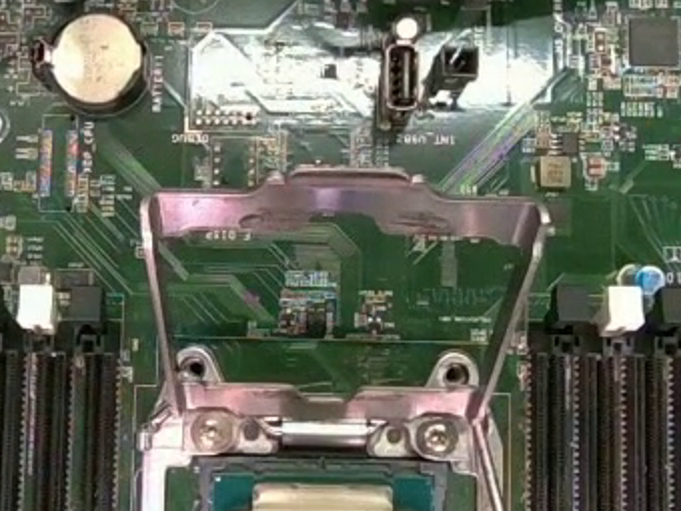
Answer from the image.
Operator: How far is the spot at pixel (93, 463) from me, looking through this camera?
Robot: About 163 millimetres
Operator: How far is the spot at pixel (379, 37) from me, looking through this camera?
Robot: About 179 millimetres
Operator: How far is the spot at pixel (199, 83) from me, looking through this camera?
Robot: About 175 millimetres
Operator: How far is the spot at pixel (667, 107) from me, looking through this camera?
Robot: About 182 millimetres
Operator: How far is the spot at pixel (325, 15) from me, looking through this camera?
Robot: About 178 millimetres
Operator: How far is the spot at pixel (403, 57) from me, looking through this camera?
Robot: About 166 millimetres
